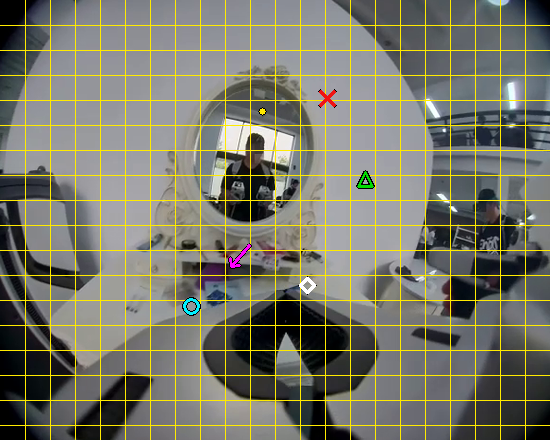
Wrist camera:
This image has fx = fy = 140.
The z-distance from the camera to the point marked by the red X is 0.507 m.
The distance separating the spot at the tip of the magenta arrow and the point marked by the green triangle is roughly 0.751 m.
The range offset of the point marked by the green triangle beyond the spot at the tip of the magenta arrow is 0.155 m.
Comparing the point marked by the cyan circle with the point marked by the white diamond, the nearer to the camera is the point marked by the cyan circle.
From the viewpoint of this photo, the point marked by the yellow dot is 0.493 m away.
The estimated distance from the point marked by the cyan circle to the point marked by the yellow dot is 0.700 m.
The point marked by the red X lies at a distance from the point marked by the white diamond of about 0.810 m.
